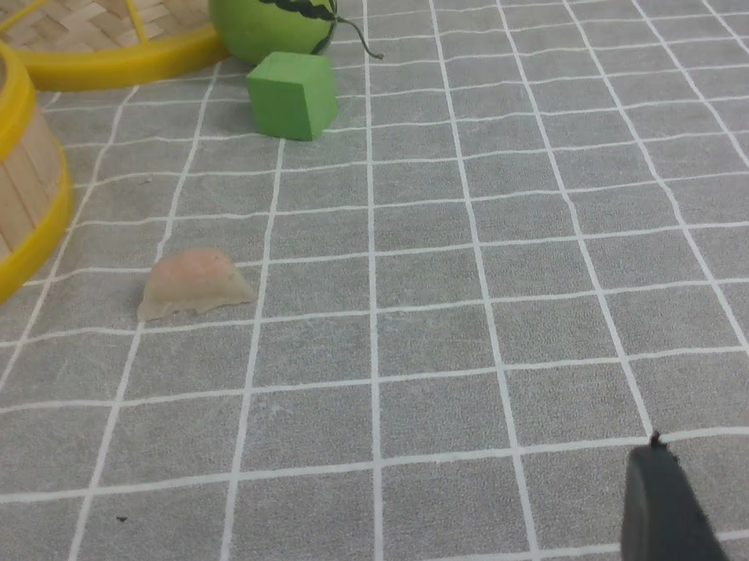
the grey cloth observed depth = 340 millimeters.
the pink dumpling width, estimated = 42 millimeters.
